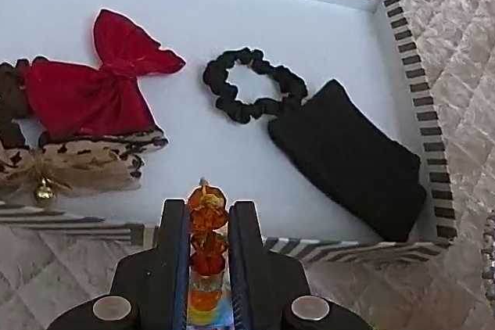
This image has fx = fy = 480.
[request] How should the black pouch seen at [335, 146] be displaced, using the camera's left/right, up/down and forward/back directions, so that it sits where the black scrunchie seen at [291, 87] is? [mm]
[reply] 20 millimeters left / 37 millimeters up / 37 millimeters forward
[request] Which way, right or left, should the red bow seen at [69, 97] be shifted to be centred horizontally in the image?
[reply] right
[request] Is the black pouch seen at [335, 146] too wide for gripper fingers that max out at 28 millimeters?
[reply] yes
